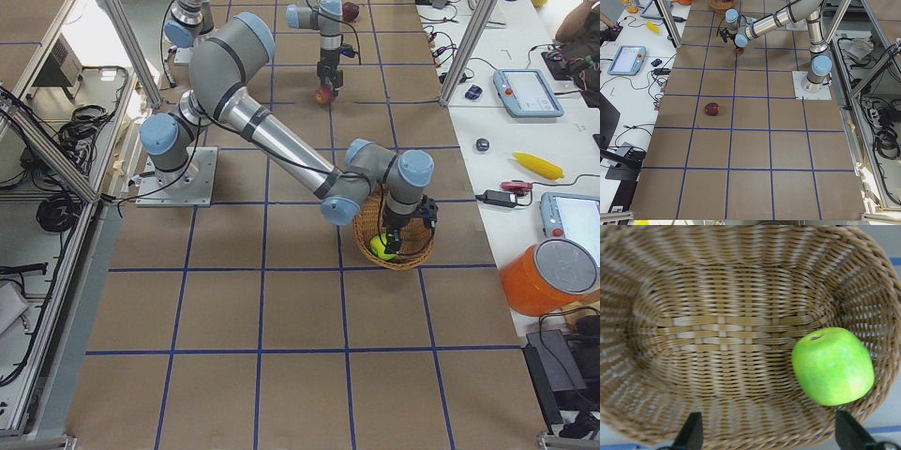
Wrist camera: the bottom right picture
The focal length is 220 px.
- gripper advance to level with the apple located at 833,365: 57 mm
- pre-approach fingertip alignment for the apple located at 833,365: 68 mm to the right; 24 mm up
